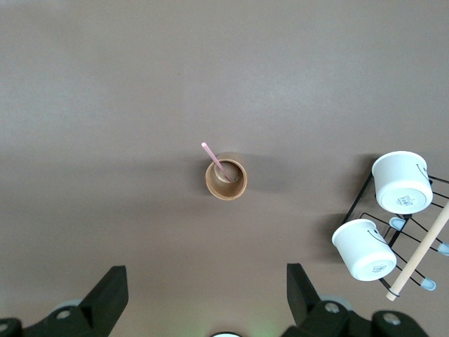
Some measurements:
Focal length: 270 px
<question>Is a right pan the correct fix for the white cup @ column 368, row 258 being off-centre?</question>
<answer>yes</answer>
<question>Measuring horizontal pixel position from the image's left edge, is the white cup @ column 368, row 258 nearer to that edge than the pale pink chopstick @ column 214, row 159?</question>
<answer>no</answer>
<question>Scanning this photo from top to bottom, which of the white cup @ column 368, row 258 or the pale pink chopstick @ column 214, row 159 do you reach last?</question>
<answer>the white cup</answer>
